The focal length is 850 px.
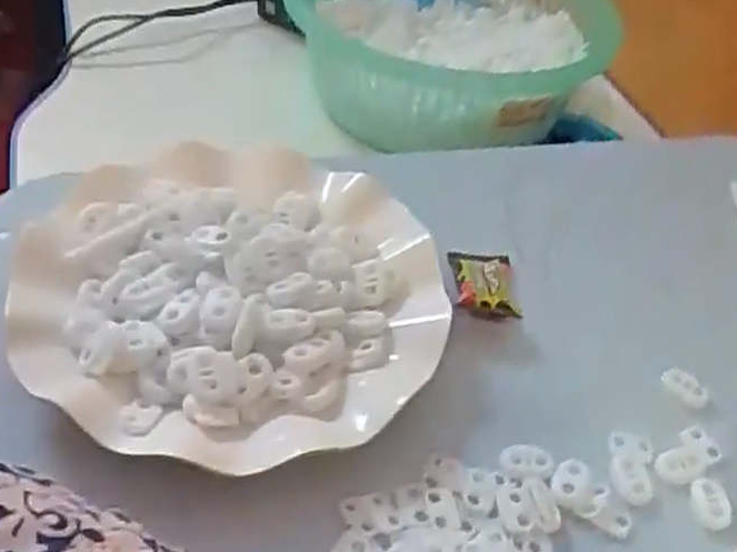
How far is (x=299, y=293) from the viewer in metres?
0.366

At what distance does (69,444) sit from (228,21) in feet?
1.714

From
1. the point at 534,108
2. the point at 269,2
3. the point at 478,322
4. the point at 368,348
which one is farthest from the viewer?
the point at 269,2

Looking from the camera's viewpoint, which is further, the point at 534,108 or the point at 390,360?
the point at 534,108

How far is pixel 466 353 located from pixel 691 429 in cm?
10.3

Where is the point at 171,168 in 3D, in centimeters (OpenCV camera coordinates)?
(-9.9, -5.4, 42.9)

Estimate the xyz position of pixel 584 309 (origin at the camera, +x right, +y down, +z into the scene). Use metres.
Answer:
(0.109, 0.017, 0.430)

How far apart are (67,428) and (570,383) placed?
0.714ft

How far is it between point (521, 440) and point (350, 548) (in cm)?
8.9

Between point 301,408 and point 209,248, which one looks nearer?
point 301,408

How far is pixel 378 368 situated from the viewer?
0.363 m

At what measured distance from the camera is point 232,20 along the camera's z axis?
0.756 meters

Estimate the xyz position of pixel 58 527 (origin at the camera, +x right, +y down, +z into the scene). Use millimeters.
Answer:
(-91, 74, 251)

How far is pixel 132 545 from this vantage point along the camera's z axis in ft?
0.829

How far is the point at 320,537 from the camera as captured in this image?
1.038 feet

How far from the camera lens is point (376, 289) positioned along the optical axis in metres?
0.386

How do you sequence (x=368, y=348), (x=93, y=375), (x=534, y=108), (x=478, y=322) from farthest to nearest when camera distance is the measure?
(x=534, y=108)
(x=478, y=322)
(x=368, y=348)
(x=93, y=375)

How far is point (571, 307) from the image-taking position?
1.416 feet

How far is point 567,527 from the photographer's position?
0.333 m

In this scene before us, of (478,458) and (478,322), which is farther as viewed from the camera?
(478,322)

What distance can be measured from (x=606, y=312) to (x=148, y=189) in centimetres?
23.6

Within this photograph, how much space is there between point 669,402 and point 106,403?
0.798 ft

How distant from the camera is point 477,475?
343 mm
